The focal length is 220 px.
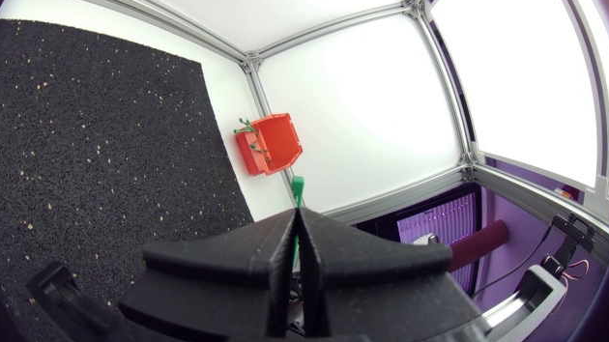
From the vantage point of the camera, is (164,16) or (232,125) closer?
(164,16)

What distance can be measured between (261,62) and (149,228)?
0.76 m

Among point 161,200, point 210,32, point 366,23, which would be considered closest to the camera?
point 161,200

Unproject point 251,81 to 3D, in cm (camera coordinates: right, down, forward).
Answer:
(-21.0, -35.5, 80.6)

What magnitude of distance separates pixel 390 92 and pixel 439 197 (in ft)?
7.68

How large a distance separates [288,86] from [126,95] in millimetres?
663

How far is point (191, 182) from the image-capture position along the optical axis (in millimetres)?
349

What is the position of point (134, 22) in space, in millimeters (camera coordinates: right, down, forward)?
(-330, -281, 253)

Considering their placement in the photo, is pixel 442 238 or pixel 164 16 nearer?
pixel 164 16

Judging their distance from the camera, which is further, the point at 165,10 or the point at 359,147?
the point at 359,147

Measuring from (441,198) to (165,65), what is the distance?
9.840ft

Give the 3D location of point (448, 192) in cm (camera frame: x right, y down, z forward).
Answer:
(191.0, 32.5, 246.8)

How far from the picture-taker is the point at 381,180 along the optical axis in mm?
846

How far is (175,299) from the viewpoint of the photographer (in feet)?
0.11

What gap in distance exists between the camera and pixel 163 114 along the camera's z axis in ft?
1.02

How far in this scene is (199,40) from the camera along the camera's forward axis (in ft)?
1.55

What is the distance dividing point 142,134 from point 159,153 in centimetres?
4.1

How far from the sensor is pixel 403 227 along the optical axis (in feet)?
8.53

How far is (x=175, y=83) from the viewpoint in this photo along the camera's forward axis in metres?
0.35

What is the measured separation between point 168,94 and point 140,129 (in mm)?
111

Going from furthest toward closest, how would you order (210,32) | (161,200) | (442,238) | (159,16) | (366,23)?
(442,238) > (366,23) > (210,32) > (159,16) > (161,200)

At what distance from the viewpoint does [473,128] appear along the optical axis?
66.6 centimetres

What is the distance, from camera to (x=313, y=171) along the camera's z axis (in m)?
0.88
